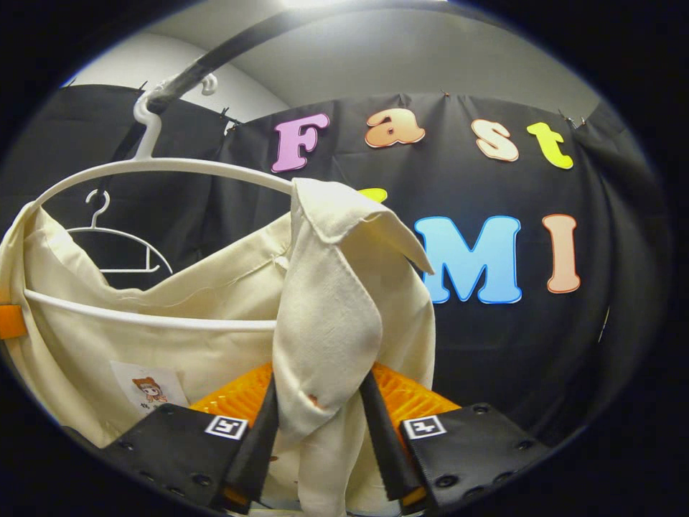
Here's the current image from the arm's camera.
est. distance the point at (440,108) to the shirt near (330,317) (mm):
1012
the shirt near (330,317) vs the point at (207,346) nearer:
shirt near (330,317)
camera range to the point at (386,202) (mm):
702
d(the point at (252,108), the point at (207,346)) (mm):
2129
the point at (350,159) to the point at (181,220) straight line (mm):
754
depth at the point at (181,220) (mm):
791
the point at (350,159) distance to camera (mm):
757
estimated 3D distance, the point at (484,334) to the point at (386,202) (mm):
559
